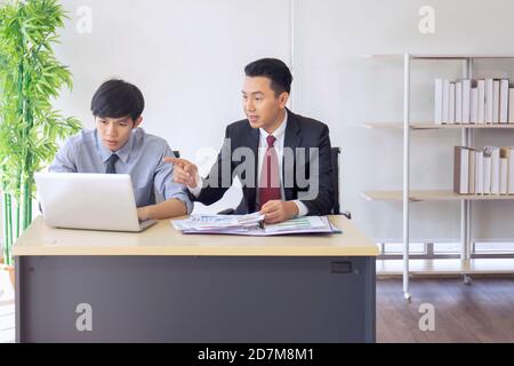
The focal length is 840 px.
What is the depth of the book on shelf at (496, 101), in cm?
503.3
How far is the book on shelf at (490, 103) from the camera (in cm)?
503.1
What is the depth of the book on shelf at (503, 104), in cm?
503.1
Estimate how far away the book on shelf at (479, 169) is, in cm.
506.6
